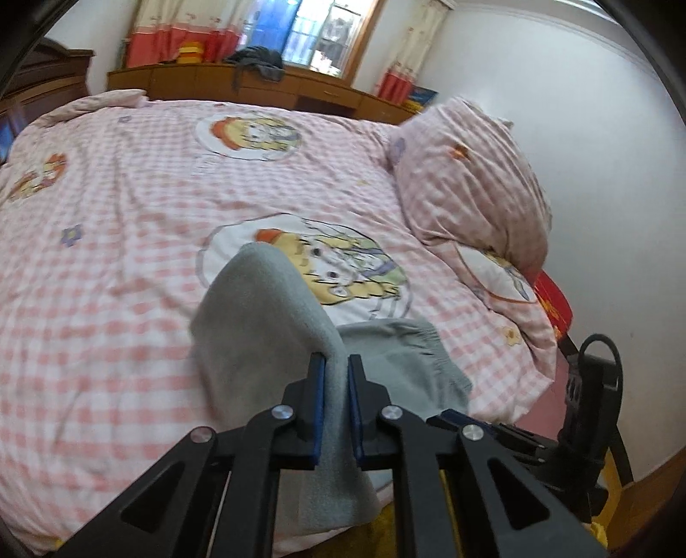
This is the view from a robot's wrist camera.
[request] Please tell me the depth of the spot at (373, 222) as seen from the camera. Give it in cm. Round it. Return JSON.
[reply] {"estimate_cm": 55}
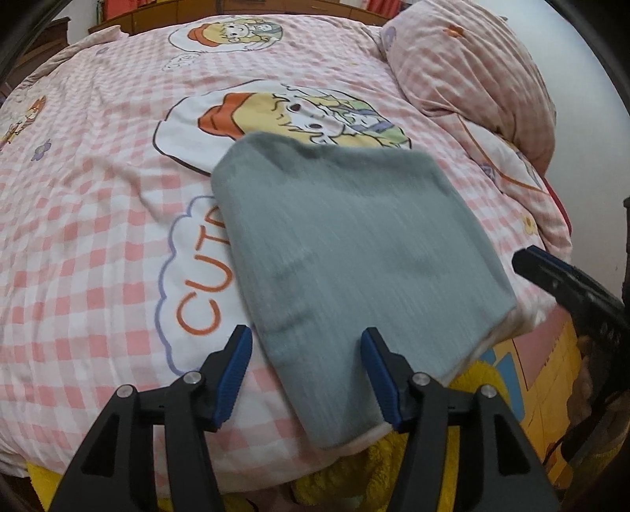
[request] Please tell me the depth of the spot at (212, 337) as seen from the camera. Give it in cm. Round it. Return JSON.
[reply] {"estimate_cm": 13}
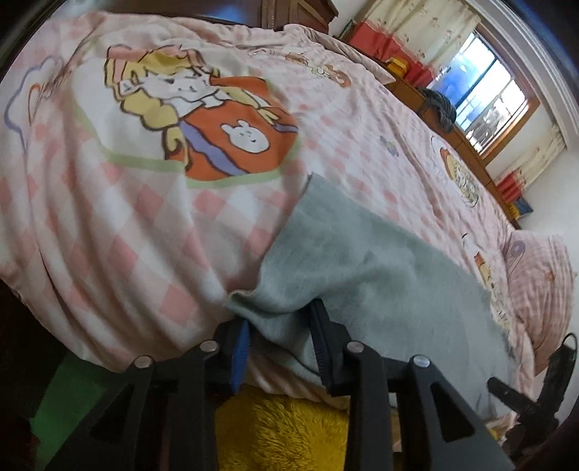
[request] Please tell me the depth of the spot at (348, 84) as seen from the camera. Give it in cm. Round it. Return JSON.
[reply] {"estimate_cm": 52}
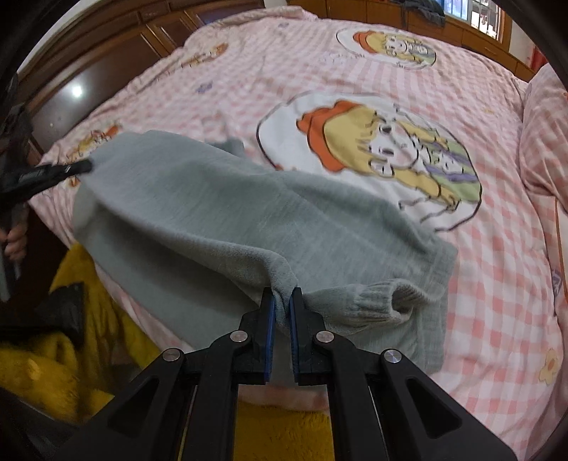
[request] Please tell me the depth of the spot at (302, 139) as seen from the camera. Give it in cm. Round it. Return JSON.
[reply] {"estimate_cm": 26}
